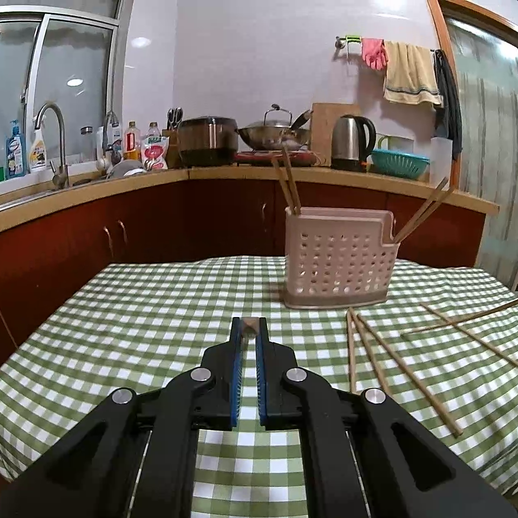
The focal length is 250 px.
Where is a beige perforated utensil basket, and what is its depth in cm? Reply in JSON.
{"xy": [341, 253], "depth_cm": 34.3}
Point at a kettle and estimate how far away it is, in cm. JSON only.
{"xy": [350, 148], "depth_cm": 82.8}
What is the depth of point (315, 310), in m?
0.379
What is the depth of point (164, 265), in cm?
53.3
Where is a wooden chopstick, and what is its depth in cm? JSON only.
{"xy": [438, 406], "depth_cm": 18.1}
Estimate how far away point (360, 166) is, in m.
0.836
